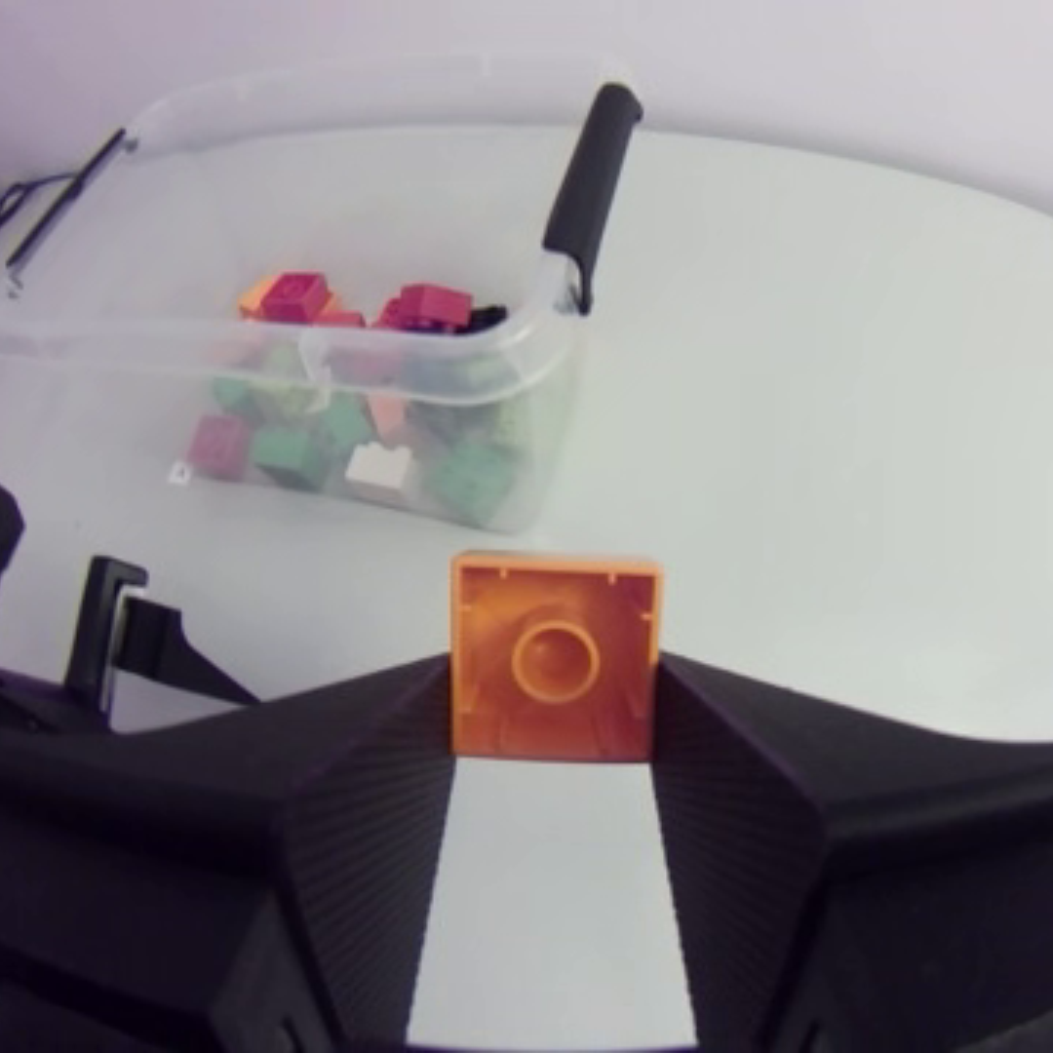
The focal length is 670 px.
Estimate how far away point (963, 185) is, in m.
0.47
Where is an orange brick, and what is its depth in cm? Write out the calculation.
Pixel: (554, 650)
Opposite edges: (452, 656), (657, 661)
Apparent size = √((657 - 452)² + (661 - 656)²) = 205 px
Actual size ≈ 3.2 cm
Distance = focal length × actual size / apparent size = 670 × 3.2 / 205 = 10.5 cm
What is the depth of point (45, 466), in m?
0.39
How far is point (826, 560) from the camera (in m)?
0.32
